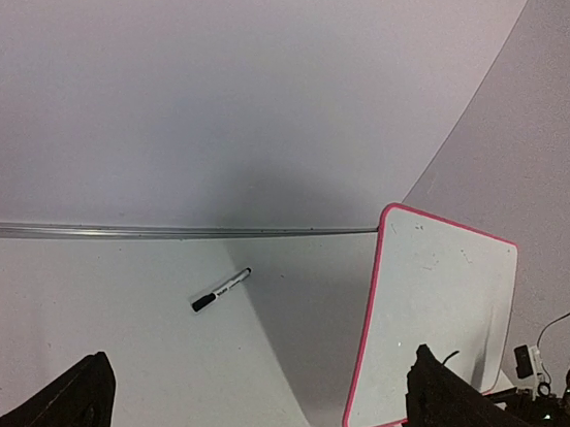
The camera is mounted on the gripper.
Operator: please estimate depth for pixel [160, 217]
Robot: around 58.9cm
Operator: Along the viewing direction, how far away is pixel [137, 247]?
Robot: around 52.0cm
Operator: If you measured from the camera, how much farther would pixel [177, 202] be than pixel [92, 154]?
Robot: around 14.6cm
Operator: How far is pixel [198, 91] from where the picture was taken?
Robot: around 46.6cm
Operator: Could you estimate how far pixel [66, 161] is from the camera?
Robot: around 42.6cm
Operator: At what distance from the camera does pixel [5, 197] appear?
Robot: around 40.0cm
